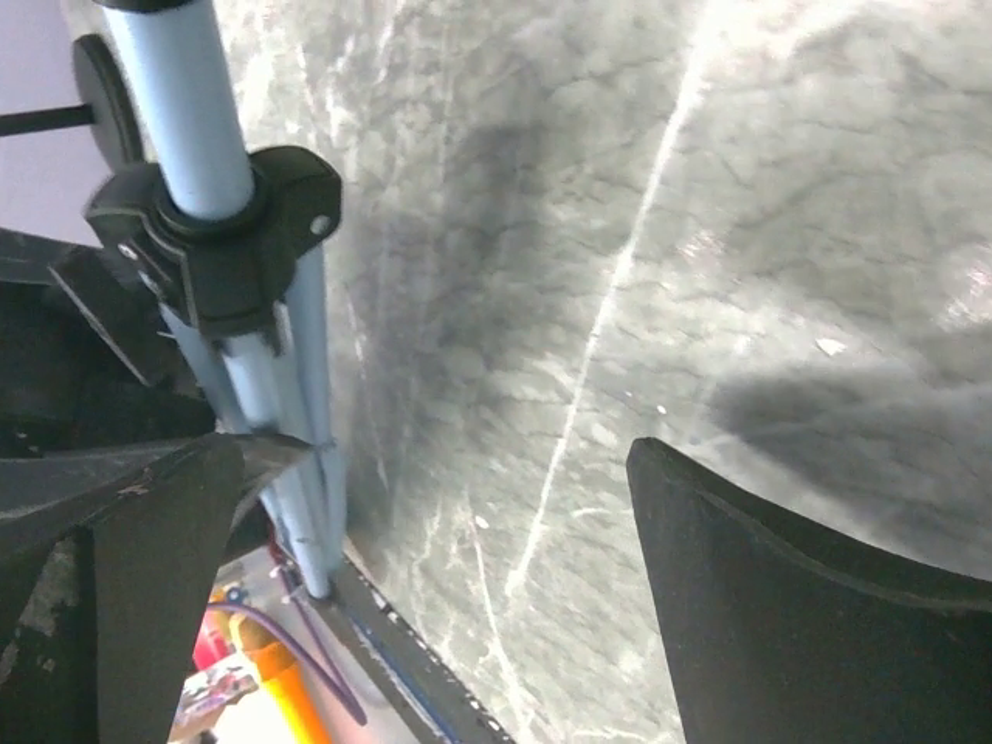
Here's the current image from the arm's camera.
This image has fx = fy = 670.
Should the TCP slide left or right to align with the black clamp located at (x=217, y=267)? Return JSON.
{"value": "left"}
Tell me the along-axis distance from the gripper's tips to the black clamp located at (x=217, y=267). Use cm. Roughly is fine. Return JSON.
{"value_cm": 3}
